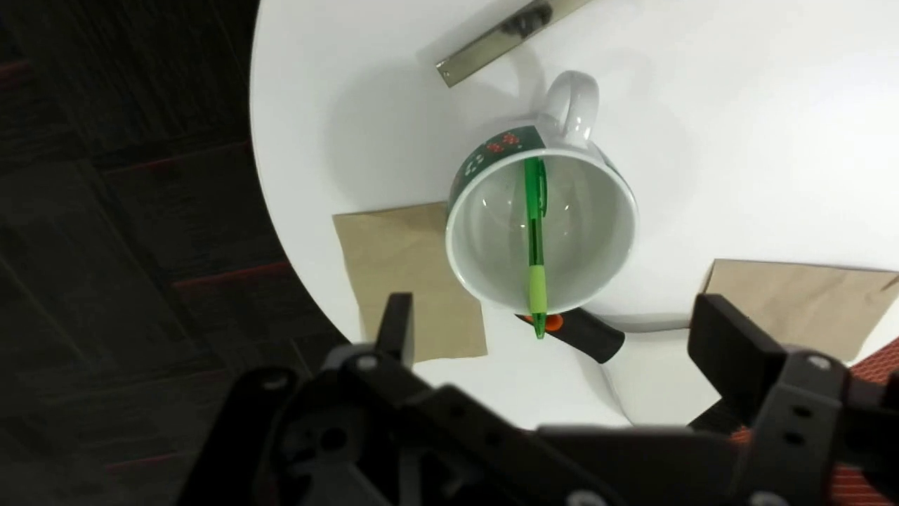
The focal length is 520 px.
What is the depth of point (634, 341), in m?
0.448
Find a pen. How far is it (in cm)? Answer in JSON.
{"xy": [535, 169], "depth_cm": 34.9}
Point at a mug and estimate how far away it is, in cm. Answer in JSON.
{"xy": [591, 218], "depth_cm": 36.3}
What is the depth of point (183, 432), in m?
1.640
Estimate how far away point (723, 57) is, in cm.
34.4
